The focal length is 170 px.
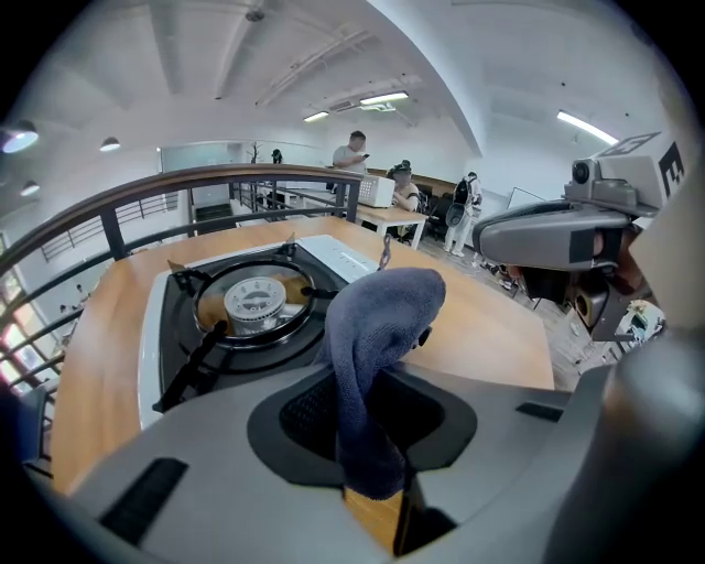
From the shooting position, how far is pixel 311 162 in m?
5.459

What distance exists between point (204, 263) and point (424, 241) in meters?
3.825

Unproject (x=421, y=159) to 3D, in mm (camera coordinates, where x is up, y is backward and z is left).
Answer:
(3218, -3611, -1765)

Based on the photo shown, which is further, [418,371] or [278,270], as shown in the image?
[278,270]

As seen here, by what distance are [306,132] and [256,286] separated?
7.035 meters

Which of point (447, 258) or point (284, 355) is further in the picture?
point (447, 258)

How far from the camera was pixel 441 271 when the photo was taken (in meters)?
0.485

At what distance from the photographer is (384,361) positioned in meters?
0.092

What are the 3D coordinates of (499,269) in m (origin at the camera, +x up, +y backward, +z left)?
(0.247, -2.636, -2.832)

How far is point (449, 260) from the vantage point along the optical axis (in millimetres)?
2839

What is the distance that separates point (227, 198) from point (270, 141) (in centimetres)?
244.9

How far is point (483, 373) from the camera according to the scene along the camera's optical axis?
206 mm

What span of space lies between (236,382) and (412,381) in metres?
0.118

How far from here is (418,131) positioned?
334.0 centimetres

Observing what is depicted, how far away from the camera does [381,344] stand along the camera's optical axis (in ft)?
0.307

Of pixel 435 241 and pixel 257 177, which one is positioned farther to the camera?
pixel 435 241

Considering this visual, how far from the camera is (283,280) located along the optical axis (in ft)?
0.666

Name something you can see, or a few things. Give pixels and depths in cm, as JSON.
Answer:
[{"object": "cloth", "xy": [381, 308], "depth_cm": 10.1}, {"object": "stove", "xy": [237, 313], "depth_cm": 14.5}]
